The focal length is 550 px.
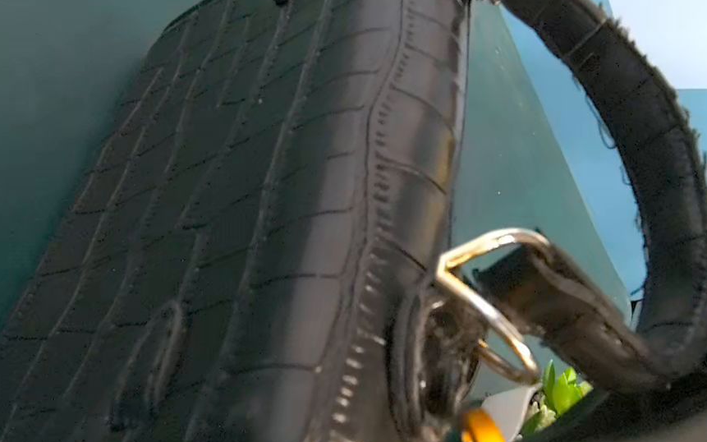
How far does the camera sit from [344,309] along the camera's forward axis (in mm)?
92

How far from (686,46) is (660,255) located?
22.53 inches

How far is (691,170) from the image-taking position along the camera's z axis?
12.6 centimetres

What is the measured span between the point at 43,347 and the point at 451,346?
10.5cm

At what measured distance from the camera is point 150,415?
98mm

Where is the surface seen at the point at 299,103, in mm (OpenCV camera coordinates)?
(-12, -25, 128)

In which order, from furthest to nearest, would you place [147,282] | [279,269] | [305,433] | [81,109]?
[81,109], [147,282], [279,269], [305,433]

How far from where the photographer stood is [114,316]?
0.13 metres

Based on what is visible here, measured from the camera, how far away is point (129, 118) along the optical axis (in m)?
0.19

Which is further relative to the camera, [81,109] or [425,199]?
[81,109]

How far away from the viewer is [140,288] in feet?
0.41

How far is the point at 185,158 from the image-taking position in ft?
0.49

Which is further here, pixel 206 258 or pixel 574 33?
pixel 574 33

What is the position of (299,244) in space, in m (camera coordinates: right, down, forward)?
(-0.010, 0.004, 0.101)

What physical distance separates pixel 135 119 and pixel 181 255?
0.08 m

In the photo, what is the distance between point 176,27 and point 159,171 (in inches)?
3.25

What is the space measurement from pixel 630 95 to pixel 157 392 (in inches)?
5.00

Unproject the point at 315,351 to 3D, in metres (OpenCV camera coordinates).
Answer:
(-0.006, 0.019, 0.088)

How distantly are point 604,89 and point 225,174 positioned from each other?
10.0 cm

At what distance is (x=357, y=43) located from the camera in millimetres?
128

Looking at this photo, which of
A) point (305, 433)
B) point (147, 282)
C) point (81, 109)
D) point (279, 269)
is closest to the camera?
point (305, 433)

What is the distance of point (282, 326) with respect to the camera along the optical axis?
9.2 centimetres

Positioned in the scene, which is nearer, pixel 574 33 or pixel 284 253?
pixel 284 253
